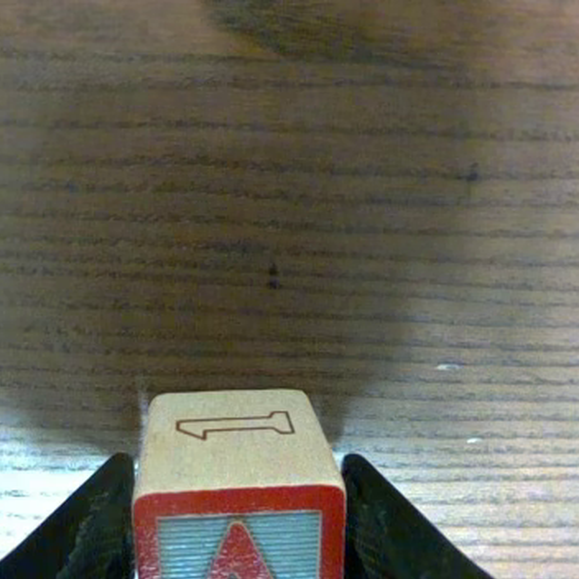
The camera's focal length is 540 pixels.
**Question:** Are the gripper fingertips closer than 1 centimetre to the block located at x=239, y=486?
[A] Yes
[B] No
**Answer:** B

